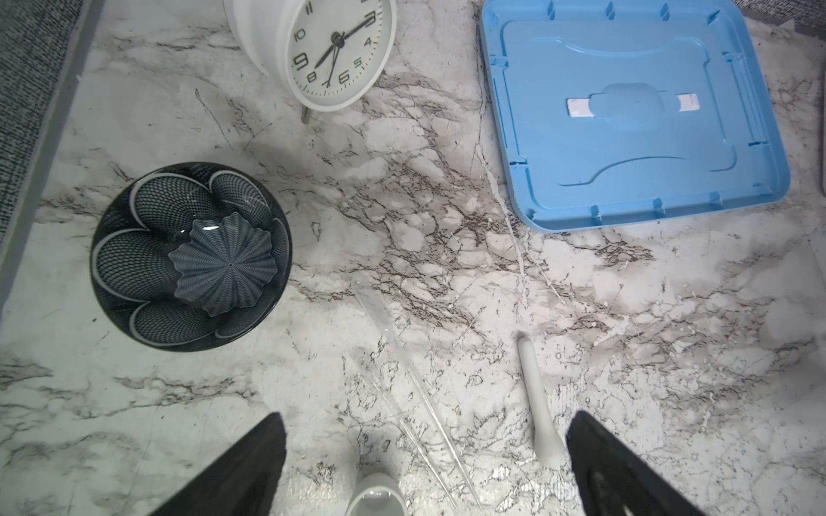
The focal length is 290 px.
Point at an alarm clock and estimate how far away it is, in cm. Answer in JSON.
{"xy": [319, 45], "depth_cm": 20.9}
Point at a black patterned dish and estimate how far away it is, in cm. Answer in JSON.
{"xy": [193, 242], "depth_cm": 21.8}
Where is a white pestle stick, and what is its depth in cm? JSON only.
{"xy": [549, 446], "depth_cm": 23.8}
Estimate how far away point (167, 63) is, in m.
0.253
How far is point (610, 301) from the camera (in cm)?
28.6
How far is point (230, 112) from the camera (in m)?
0.255
